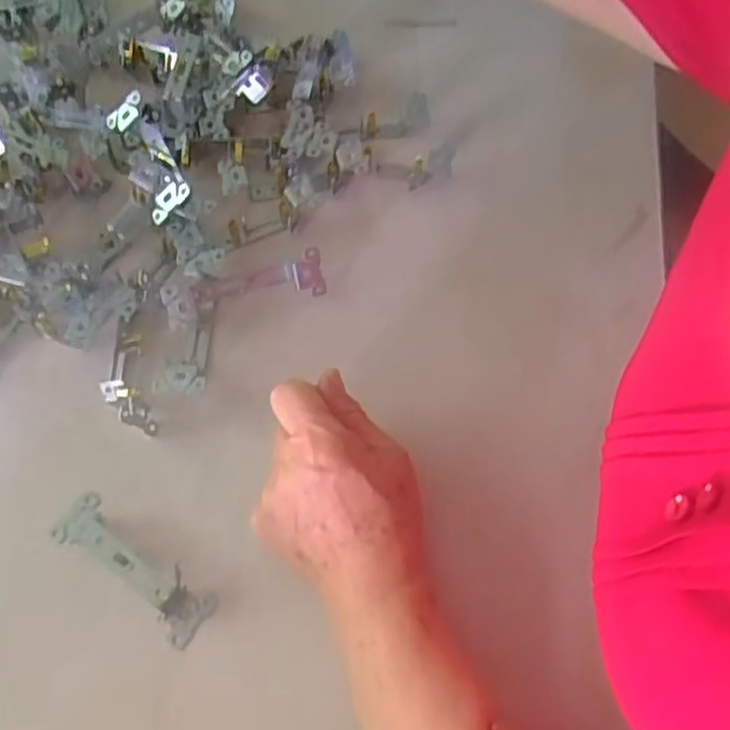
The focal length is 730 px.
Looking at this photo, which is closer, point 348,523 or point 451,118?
point 348,523

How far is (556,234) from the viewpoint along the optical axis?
0.529 meters

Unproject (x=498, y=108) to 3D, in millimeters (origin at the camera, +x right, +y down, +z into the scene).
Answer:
(105, -202, 571)

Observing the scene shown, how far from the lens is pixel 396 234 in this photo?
1.707 feet

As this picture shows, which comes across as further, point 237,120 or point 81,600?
point 237,120

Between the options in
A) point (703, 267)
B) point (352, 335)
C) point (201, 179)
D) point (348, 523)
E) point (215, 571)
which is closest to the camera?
point (703, 267)

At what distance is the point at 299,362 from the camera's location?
476 mm

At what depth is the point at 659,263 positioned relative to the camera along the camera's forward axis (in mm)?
517

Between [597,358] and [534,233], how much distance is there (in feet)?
0.349

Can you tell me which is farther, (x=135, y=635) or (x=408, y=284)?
(x=408, y=284)

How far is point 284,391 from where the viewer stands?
0.397 m

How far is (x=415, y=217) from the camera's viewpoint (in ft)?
1.728

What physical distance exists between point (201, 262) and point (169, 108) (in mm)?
134

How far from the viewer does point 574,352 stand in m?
0.491

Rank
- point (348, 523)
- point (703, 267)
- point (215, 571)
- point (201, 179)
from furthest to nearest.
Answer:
point (201, 179) > point (215, 571) > point (348, 523) > point (703, 267)

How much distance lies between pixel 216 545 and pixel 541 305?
0.881ft

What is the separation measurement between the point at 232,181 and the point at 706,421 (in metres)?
0.358

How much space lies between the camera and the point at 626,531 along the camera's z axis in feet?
1.039

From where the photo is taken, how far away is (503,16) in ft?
1.996

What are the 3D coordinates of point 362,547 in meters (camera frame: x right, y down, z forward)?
(-0.001, 0.092, 0.366)

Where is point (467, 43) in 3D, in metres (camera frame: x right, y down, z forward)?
(0.085, -0.268, 0.604)

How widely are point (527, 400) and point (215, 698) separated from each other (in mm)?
260

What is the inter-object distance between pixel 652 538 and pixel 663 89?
397mm
